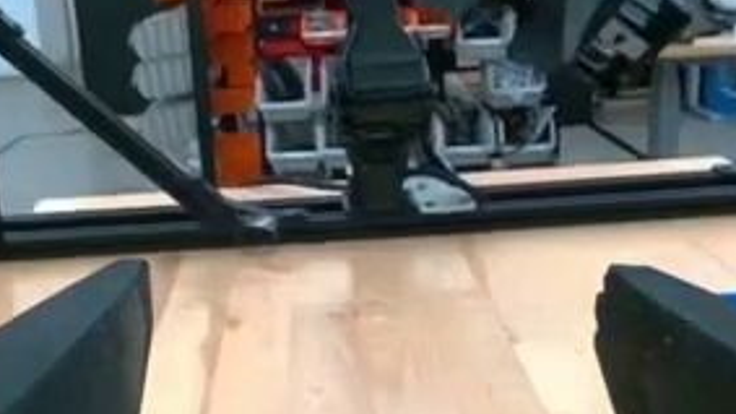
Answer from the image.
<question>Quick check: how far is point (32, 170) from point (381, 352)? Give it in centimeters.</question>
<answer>They're about 313.0 cm apart.</answer>
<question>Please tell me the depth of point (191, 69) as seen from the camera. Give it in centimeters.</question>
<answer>262.8 cm.</answer>
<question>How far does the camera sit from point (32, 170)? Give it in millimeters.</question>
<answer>It's about 3343 mm away.</answer>
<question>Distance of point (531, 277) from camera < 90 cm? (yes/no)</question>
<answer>yes</answer>
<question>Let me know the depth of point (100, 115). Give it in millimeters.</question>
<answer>I'd say 706 mm.</answer>
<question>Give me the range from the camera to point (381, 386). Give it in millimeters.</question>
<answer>Point (381, 386) sits about 511 mm away.</answer>
